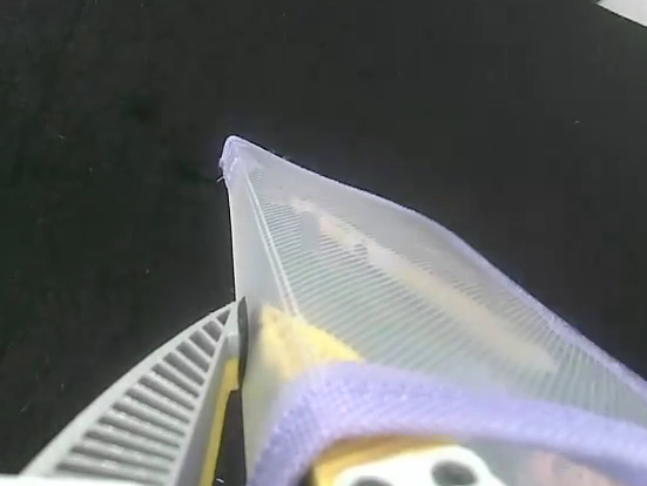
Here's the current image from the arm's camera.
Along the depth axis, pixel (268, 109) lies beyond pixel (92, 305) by 50 millimeters.
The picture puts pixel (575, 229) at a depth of 347 millimeters.
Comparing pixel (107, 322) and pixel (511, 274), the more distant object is pixel (511, 274).
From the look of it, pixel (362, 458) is 87 millimeters from the camera.
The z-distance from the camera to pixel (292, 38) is 311 millimeters.
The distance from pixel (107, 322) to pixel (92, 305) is 10 millimeters.
